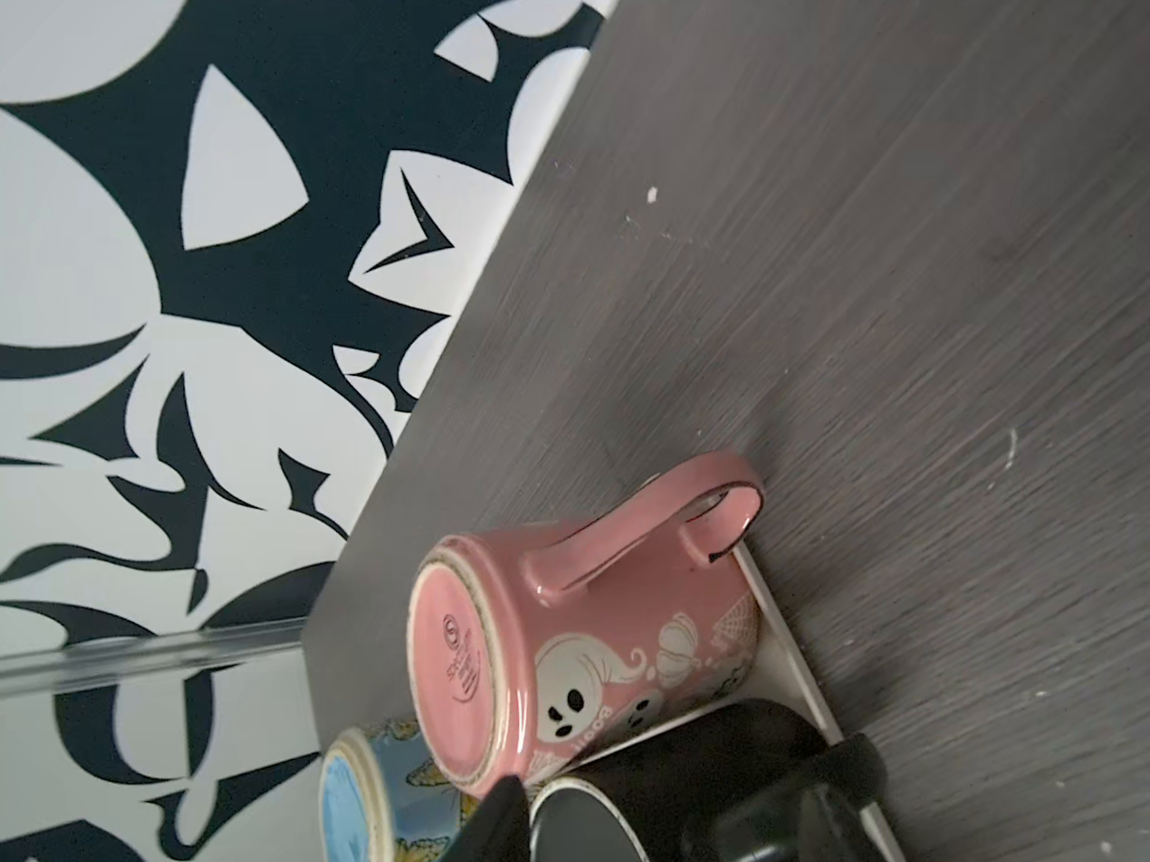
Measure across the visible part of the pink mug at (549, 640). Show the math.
Real span: about 13.4 cm
Edge pixels: (412, 685), (744, 578)
Span in pixels = sqrt((744 - 412)^2 + (685 - 578)^2) = 349 px
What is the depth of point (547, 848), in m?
0.213
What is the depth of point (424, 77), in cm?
36.9
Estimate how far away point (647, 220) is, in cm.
32.0
